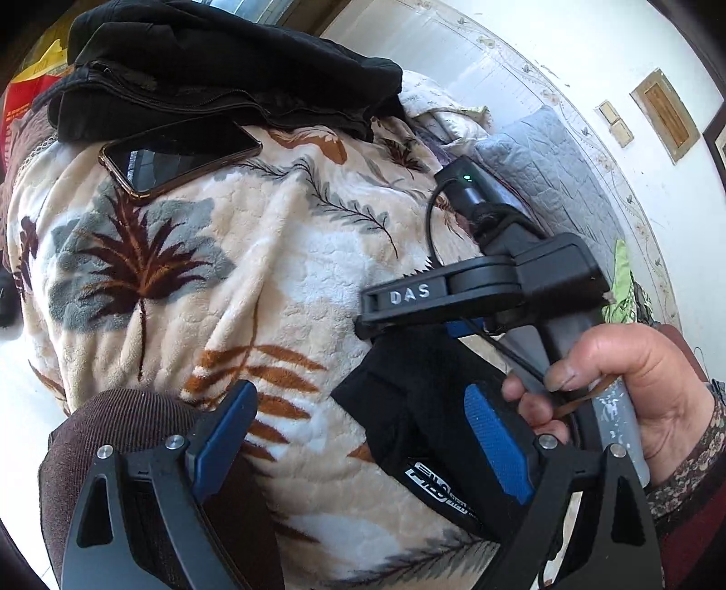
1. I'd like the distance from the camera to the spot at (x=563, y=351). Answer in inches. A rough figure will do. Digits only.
4
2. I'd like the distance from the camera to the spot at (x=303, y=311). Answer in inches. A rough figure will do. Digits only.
7
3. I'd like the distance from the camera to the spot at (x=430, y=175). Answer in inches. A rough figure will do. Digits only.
23
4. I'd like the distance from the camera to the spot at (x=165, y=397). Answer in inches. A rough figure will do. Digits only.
5
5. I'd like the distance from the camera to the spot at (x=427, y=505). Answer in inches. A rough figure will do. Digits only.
7
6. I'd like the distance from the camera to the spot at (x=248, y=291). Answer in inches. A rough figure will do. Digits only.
6
